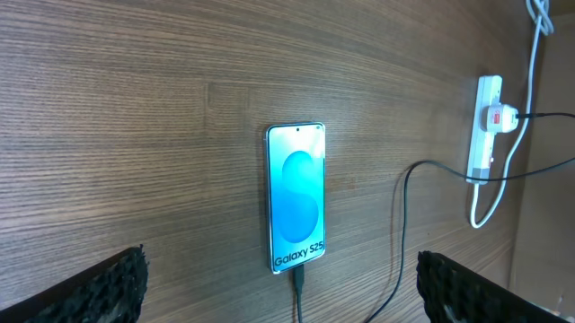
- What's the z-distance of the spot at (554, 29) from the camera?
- Around 30.5 inches.
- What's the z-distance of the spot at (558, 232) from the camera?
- Around 30.1 inches.
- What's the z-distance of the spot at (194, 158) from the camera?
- Around 9.0 inches.
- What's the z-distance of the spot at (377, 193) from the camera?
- Around 15.2 inches.
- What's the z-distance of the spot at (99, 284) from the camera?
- Around 2.8 inches.
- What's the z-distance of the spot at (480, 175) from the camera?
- Around 21.9 inches.
